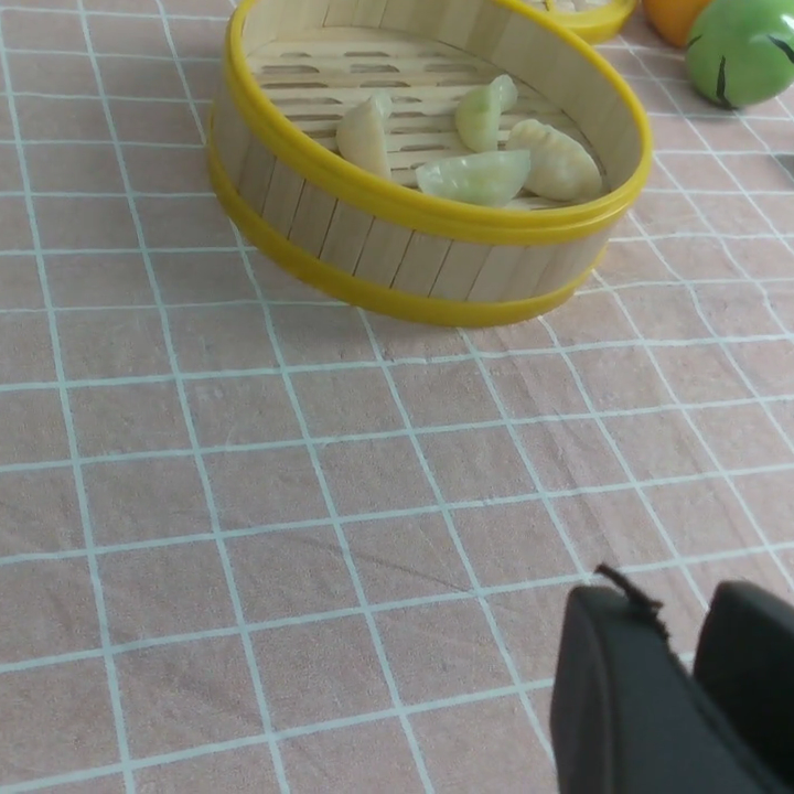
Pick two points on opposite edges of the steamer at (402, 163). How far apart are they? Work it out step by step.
Physical size: about 21.6 cm
Edge pixels: (208, 163), (651, 163)
Apparent size = 651 - 208 = 443 px
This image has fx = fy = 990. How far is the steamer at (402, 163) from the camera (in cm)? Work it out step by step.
Distance from the camera = focal length * physical size / apparent size = 990 * 21.6 / 443 = 48.3 cm
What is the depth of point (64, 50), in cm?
57.4
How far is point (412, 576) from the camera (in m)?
0.392
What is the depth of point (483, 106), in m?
0.529
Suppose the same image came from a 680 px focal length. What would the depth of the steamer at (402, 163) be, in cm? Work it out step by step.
Distance from the camera = focal length * physical size / apparent size = 680 * 21.6 / 443 = 33.2 cm
